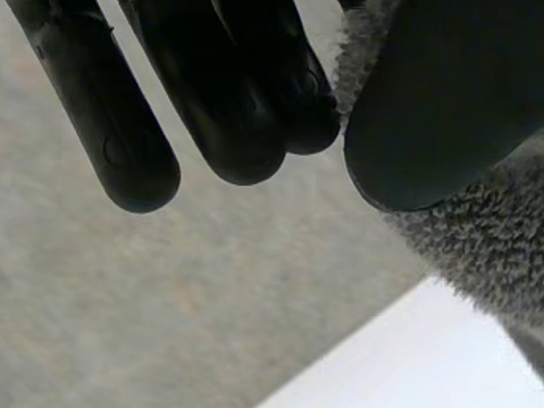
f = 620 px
Q: Length of the straight line joining the spot at (492, 362) and the spot at (159, 367)? In m, please.
A: 0.368 meters
Q: Tell me how far into the scene the spot at (206, 283) sits, measured from the camera. In m, please.
A: 0.699 meters
Q: What distance separates the spot at (324, 265) from the camera? In m, please.
A: 0.718 meters
Q: Say the depth of the spot at (159, 367). In m, please.
A: 0.695 meters
Q: Give me the depth of the spot at (138, 259). In m, please.
A: 0.686 meters
Q: Camera distance of the spot at (43, 251)? In m, please.
A: 0.671 meters
Q: Does the spot at (492, 362) sit beyond the 0.2 meters mark from the camera? Reply YES or NO.
A: YES
